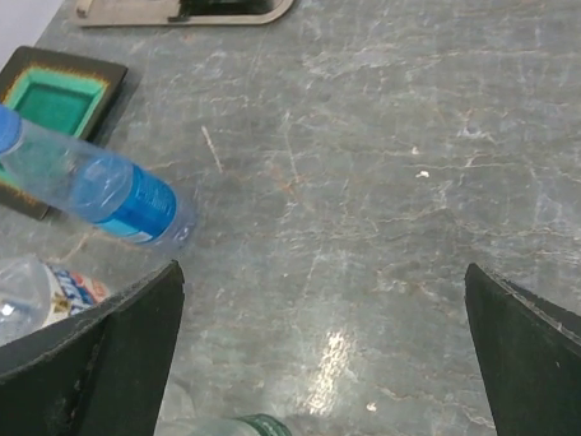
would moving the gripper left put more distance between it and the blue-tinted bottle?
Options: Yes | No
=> No
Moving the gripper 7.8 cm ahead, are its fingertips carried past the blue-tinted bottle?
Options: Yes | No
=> No
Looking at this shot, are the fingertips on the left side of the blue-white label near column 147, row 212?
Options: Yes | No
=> No
